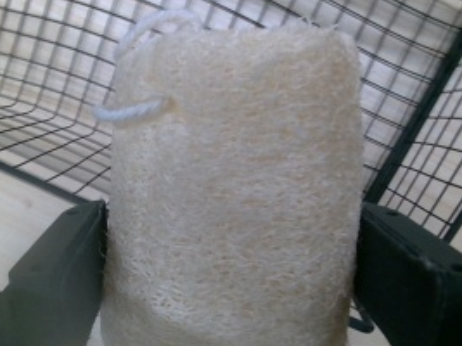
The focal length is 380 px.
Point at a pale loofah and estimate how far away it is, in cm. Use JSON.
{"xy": [236, 196], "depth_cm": 7.0}
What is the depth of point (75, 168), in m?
0.235
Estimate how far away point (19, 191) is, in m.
0.245
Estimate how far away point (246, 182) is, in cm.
7.0
